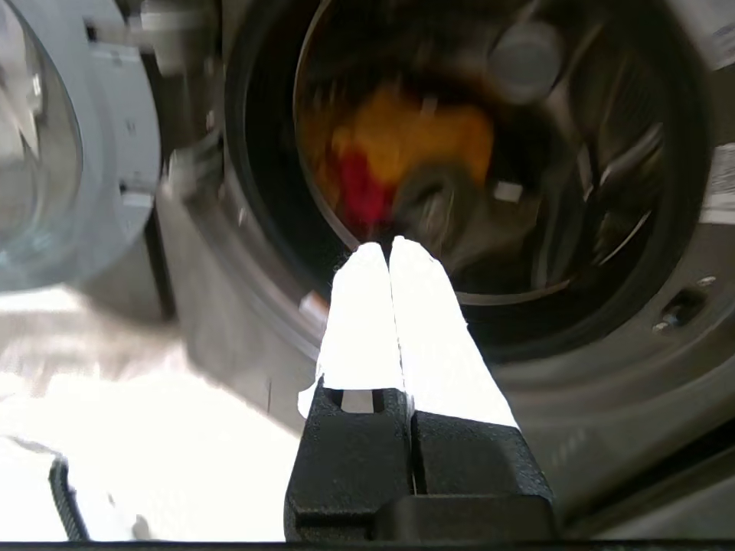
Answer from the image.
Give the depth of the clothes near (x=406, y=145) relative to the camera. That's 813 mm.
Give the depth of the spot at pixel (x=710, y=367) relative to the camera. That's 437 mm.
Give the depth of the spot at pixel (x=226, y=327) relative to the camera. That's 726 mm.
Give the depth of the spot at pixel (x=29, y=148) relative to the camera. That's 459 mm.
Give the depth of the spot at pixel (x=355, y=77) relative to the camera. That's 815 mm.
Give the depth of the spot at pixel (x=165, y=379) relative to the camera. That's 894 mm.
